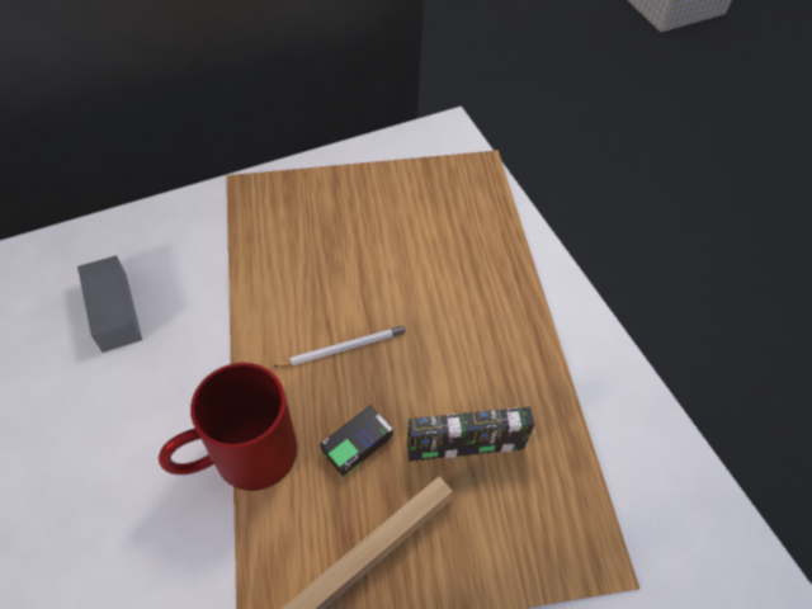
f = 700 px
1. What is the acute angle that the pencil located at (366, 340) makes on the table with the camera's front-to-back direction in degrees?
68
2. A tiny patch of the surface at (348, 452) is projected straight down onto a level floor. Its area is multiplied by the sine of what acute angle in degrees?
89
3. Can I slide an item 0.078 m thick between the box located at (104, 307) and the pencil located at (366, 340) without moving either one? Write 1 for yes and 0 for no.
1
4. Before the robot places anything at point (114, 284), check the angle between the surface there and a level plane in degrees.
1
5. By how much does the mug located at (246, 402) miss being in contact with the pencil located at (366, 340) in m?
0.046
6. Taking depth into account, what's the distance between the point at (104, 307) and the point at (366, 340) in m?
0.249
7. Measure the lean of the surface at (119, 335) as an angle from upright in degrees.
0
